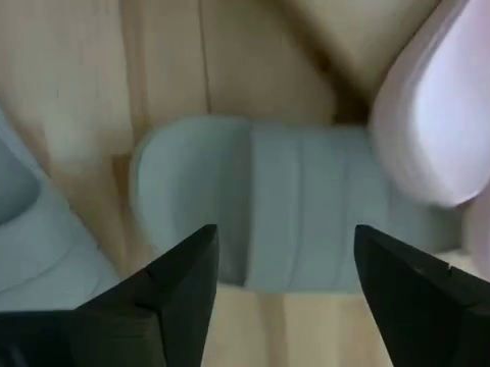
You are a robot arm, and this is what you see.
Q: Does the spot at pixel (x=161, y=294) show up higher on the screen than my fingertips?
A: no
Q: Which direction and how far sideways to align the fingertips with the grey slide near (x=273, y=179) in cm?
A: 0.6 centimetres left
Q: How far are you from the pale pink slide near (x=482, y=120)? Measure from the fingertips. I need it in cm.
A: 14.2 centimetres
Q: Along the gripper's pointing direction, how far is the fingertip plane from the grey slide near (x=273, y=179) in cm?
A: 6.7 centimetres
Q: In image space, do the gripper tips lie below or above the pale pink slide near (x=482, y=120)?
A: below
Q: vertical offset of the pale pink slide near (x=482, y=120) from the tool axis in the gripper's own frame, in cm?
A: 2.3 centimetres up
